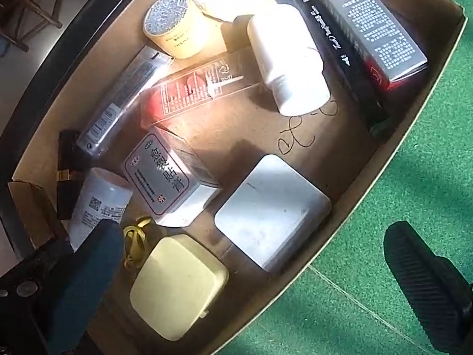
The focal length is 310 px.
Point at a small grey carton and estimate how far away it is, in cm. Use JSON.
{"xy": [170, 175], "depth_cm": 16.1}
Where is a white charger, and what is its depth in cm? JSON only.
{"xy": [272, 211], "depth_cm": 15.5}
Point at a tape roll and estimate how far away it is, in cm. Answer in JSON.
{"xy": [175, 30], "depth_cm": 19.4}
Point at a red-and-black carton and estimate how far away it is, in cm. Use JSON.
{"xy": [366, 20], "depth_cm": 16.4}
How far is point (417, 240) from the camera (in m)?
0.08
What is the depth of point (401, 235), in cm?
8.8
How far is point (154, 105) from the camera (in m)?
0.21
